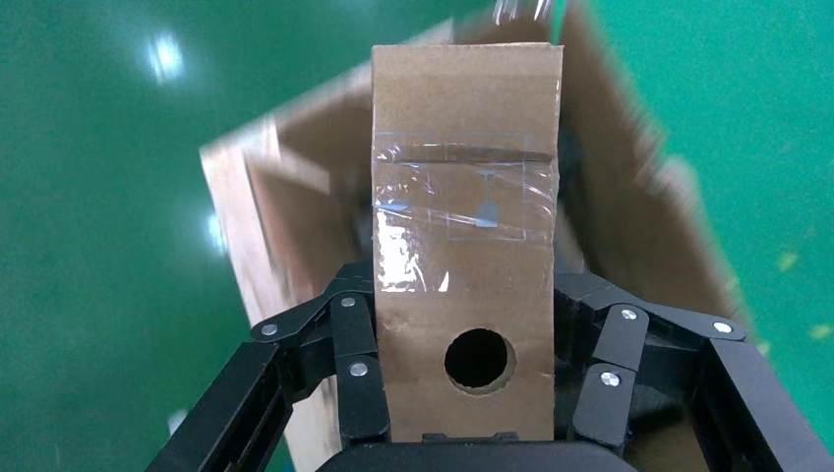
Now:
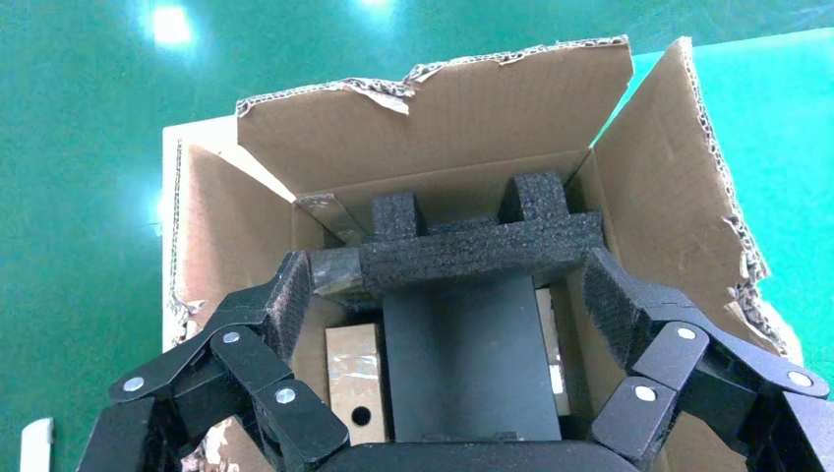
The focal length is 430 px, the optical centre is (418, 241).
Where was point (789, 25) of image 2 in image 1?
out of view
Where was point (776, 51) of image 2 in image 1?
out of view
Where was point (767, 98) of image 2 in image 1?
out of view
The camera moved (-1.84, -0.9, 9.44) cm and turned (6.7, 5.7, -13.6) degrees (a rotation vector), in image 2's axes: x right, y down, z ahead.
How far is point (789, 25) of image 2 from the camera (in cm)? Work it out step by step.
Same point in image 1: out of view, so can't triangulate
Depth by eye ≈ 43.7 cm
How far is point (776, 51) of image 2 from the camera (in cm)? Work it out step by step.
Same point in image 1: out of view, so can't triangulate
Depth by eye ≈ 42.9 cm
